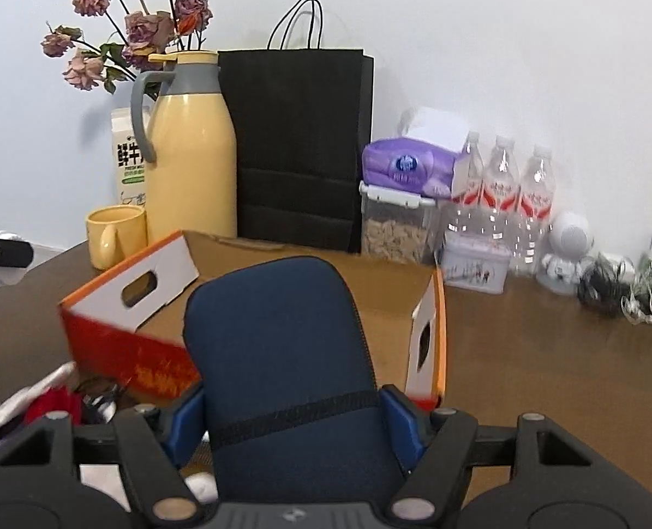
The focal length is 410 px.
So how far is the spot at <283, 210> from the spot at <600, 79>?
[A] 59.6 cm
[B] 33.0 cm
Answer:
A
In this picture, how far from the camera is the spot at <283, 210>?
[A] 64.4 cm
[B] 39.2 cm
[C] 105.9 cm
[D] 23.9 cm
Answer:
A
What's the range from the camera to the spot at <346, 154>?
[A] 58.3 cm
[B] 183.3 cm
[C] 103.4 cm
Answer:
A
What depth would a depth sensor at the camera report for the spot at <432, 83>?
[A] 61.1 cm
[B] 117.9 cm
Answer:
A
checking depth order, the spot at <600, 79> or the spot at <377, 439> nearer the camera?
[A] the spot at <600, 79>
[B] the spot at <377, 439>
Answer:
B
